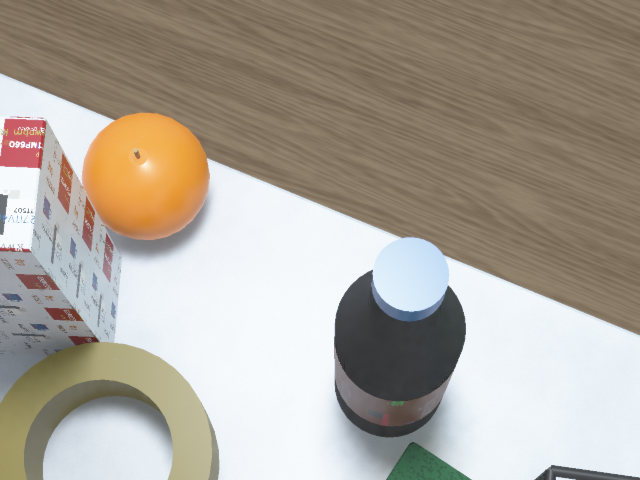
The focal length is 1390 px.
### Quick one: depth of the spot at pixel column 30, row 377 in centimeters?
Maybe 72 cm.

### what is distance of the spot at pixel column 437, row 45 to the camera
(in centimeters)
Estimated at 182 cm.

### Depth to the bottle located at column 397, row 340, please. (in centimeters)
The depth is 59 cm.

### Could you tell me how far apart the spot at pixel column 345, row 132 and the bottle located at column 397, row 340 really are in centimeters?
Estimated: 121 cm.

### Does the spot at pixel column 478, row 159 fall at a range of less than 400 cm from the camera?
yes

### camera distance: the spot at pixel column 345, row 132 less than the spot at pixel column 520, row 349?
no

